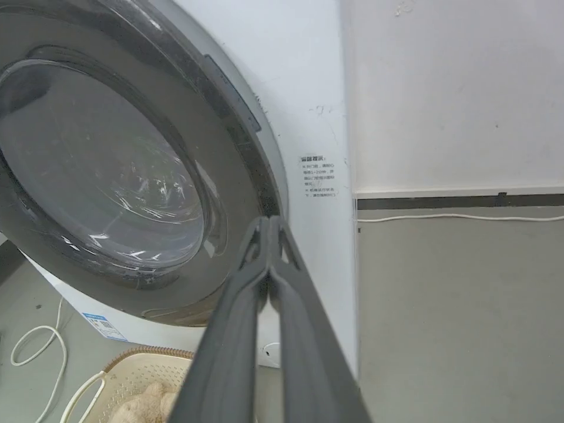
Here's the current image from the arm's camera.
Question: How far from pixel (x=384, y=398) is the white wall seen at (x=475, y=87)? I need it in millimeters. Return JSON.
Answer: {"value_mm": 686}

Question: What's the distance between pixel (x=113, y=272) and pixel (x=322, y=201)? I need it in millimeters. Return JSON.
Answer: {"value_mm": 354}

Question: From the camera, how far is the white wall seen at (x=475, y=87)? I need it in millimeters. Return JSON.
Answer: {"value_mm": 670}

